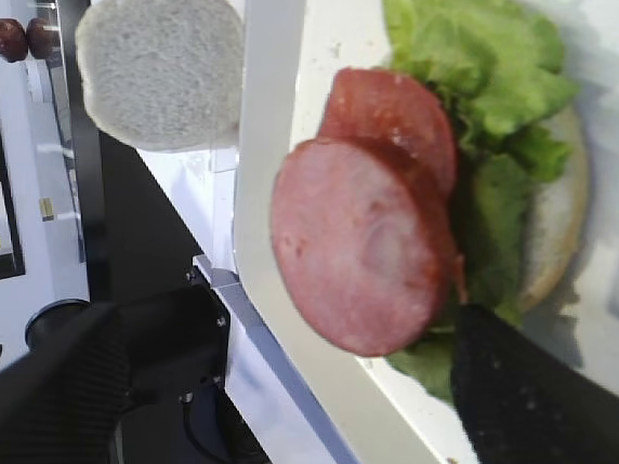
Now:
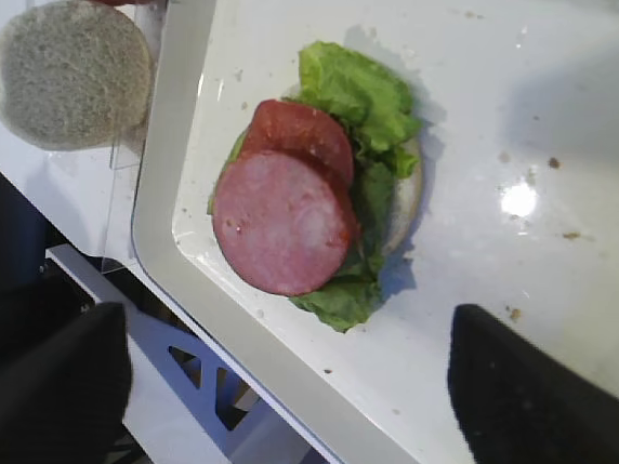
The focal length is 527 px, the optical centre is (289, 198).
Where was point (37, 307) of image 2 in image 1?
[176, 315]
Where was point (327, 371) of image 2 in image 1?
[451, 461]
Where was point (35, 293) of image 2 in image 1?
[176, 300]
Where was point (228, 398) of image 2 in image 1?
hidden
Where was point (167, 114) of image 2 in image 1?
[261, 106]
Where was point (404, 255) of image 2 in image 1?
[561, 311]
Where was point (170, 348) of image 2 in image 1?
hidden
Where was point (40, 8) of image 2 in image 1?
out of view
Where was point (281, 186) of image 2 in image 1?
[343, 191]
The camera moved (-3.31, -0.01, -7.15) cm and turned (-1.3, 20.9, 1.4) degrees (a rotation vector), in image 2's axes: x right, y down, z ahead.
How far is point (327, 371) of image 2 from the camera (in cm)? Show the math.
Same point in image 1: (451, 461)
Lens distortion: small
Without the rotation = (451, 461) rotated by (1.3, -20.9, -1.4) degrees = (259, 434)
Parallax in x = 259 − 327 = -68 px
Pixels from centre = 259 − 289 = -30 px
Depth = (focal length × move right − pixels from centre × move ahead) ÷ parallax = (527 × (-3.31) − (-30) × (-7.15)) ÷ (-68) = (-1744.37 − 214.5) ÷ (-68) = -1958.87 ÷ (-68) = 28.8 cm
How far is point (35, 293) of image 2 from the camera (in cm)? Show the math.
Same point in image 1: (176, 300)
Lens distortion: small
Without the rotation = (176, 300) rotated by (1.3, -20.9, -1.4) degrees = (-49, 309)
Parallax in x = -49 − 35 = -84 px
Pixels from centre = -49 − 289 = -338 px
Depth = (focal length × move right − pixels from centre × move ahead) ÷ parallax = (527 × (-3.31) − (-338) × (-7.15)) ÷ (-84) = (-1744.37 − 2416.7) ÷ (-84) = -4161.07 ÷ (-84) = 49.5 cm
